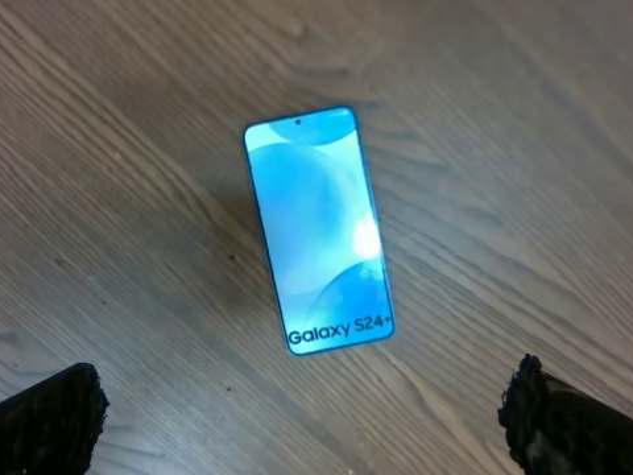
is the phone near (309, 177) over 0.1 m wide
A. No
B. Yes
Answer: A. No
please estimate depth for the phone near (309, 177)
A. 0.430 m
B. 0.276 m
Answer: B. 0.276 m
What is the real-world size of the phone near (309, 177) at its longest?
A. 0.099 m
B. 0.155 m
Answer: B. 0.155 m
